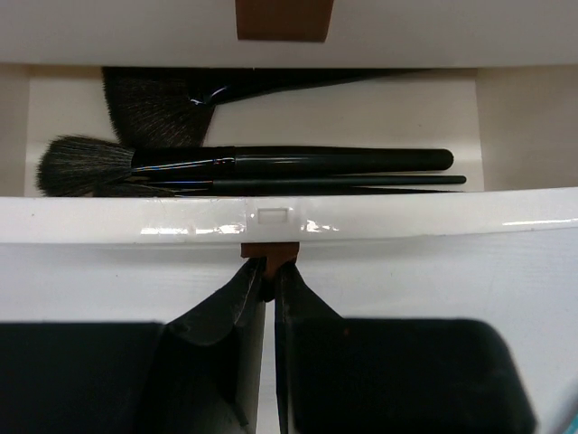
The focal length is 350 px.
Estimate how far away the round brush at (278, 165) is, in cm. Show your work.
Real size ≈ 22.2 cm
Endpoints: (39, 165), (450, 165)
Size in the image = 450 - 39 = 411 px
Depth = focal length · real size / size in the image = 350 · 22.2 / 411 = 18.9 cm
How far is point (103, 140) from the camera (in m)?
0.189
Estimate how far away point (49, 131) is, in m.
0.184
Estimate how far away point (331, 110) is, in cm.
19.6
